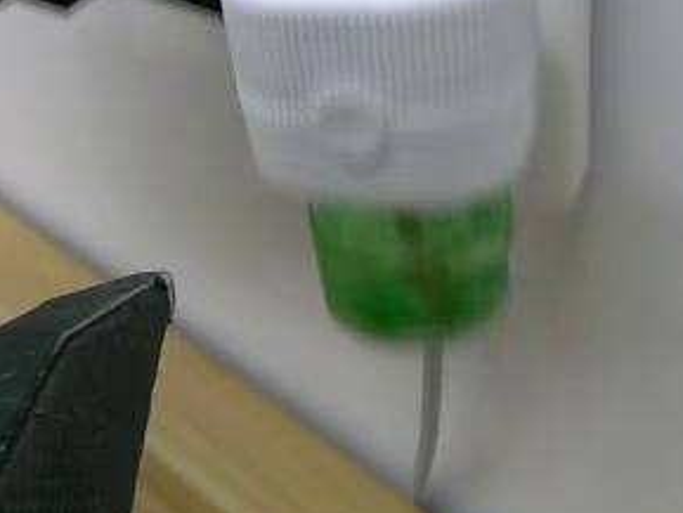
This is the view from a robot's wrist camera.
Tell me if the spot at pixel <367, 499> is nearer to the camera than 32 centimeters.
no
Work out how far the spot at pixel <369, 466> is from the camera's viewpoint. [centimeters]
roughly 42.6 centimeters
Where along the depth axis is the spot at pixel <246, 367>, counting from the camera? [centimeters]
roughly 46.5 centimeters
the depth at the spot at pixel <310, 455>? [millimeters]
roughly 415 millimeters
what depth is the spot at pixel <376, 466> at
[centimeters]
roughly 42.6 centimeters
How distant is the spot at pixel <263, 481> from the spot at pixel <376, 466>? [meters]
roughly 0.053 meters
